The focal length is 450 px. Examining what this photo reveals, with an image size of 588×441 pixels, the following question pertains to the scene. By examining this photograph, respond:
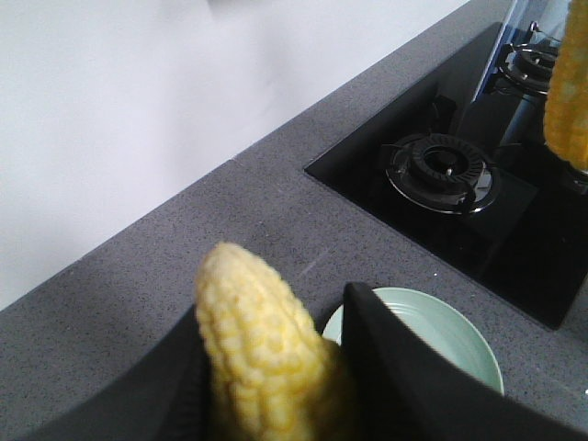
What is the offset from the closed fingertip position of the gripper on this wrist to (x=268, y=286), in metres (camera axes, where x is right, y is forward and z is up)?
(-0.004, -0.022, 0.011)

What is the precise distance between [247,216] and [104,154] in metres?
0.217

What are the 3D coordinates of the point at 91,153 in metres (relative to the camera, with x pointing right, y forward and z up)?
(-0.223, 0.529, 0.054)

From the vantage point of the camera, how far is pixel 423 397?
0.069 meters

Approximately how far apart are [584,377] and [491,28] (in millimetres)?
848

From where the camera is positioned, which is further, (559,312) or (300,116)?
(300,116)

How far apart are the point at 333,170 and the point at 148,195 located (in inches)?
11.40

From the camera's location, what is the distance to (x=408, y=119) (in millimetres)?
837

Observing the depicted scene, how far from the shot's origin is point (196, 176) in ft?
2.312

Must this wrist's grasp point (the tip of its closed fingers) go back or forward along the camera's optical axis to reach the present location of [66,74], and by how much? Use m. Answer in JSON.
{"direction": "forward", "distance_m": 0.336}

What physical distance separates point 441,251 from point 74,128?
49.0 cm

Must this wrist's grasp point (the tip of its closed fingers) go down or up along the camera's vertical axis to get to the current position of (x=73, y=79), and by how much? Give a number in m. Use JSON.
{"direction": "up", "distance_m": 0.153}

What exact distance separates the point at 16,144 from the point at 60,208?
10.5cm

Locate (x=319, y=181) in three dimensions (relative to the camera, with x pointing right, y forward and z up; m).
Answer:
(0.056, 0.721, 0.030)

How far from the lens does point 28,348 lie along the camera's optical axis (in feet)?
1.704

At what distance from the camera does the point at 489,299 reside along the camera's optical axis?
0.588 m

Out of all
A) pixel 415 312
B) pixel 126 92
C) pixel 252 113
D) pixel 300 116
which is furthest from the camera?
pixel 300 116

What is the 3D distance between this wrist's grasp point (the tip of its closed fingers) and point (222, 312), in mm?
33

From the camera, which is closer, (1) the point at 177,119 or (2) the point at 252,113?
(1) the point at 177,119

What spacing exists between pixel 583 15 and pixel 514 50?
86.8 centimetres

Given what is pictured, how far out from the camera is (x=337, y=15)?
0.772m

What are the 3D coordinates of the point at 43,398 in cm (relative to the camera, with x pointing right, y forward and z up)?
(-25.4, 48.4, -21.0)

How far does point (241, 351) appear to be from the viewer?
3.34 inches

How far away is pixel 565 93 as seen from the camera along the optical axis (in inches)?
8.51

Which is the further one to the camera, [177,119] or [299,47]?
[299,47]

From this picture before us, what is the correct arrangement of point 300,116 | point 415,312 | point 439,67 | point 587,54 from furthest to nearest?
point 439,67 > point 300,116 > point 415,312 > point 587,54

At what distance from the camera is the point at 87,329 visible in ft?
1.764
